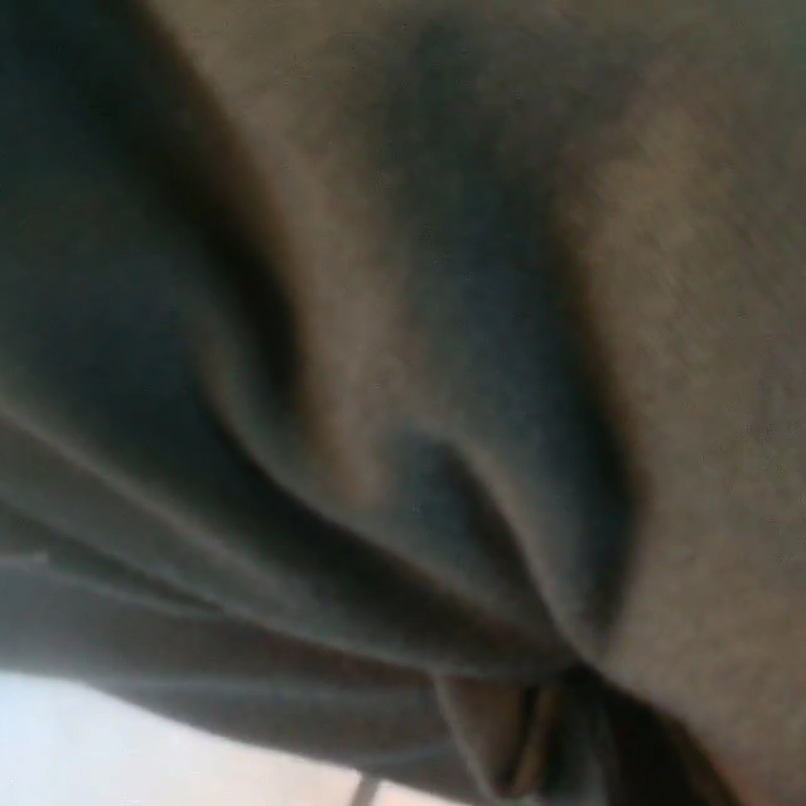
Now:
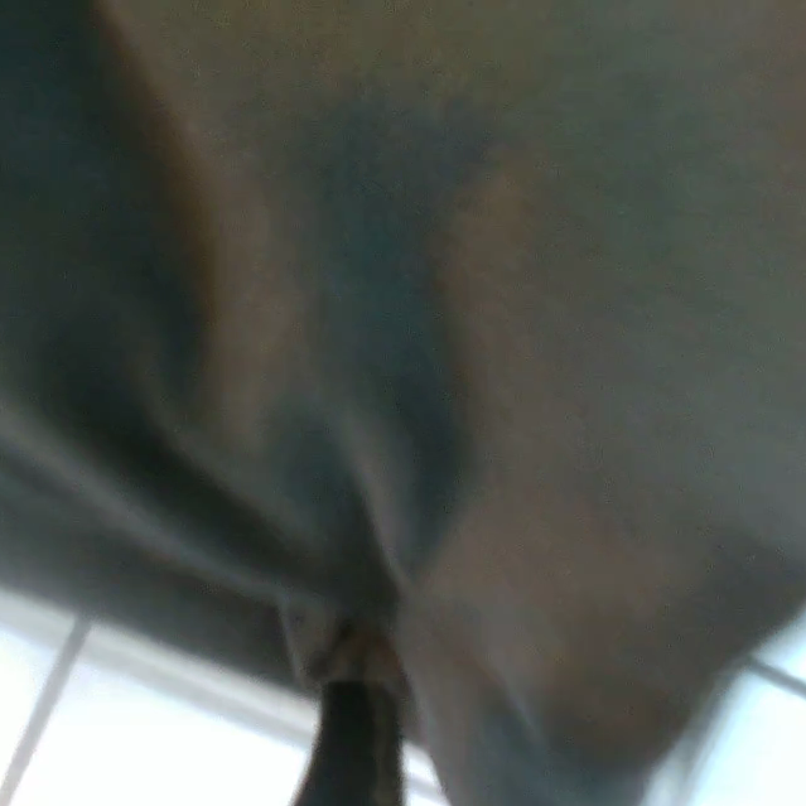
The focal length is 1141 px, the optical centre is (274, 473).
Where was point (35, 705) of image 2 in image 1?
out of view
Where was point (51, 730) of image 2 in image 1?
out of view
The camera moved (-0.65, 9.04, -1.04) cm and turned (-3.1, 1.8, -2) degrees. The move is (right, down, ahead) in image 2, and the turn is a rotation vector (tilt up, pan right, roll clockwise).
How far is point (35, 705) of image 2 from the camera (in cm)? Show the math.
In image 1: out of view, so can't triangulate
Depth ≈ 18.4 cm
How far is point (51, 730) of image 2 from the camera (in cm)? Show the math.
In image 1: out of view, so can't triangulate
Depth ≈ 18.6 cm
